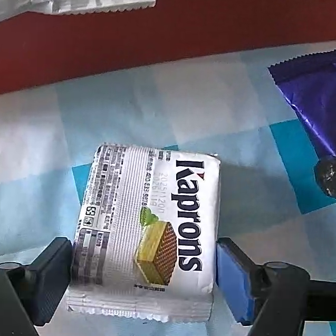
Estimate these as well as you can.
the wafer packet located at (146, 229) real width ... 5.3 cm
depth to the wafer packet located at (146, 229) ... 15.0 cm
